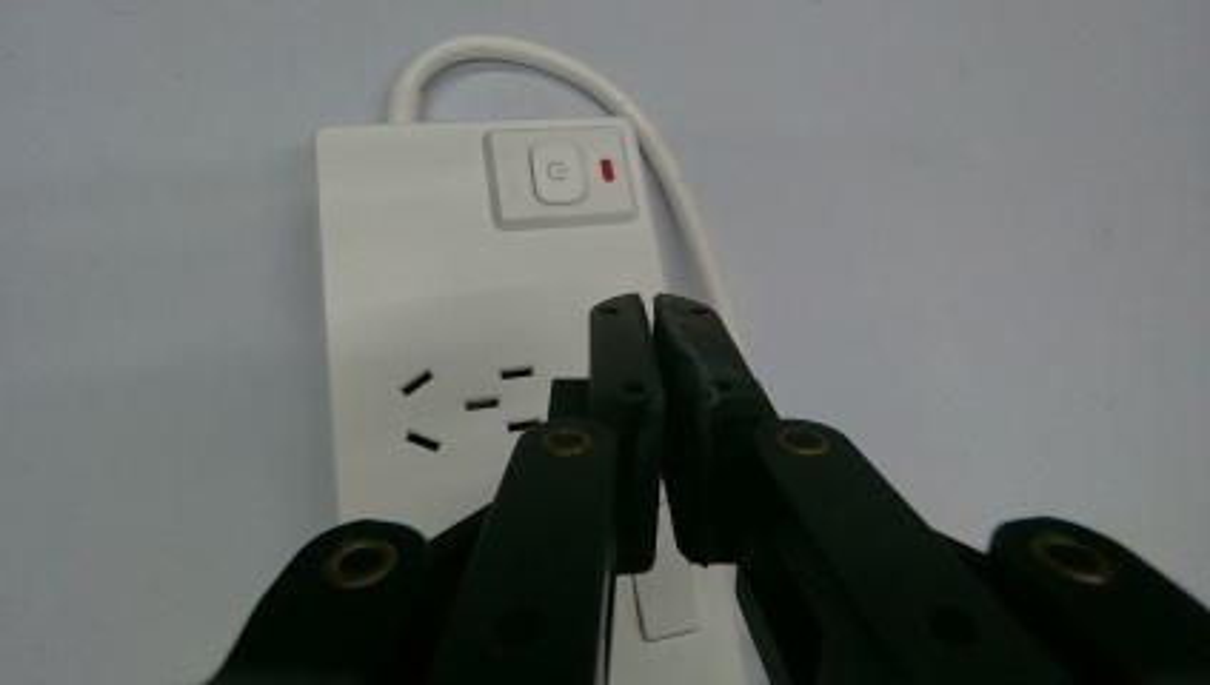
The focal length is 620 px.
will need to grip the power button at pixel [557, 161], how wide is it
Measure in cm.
1.3 centimetres.

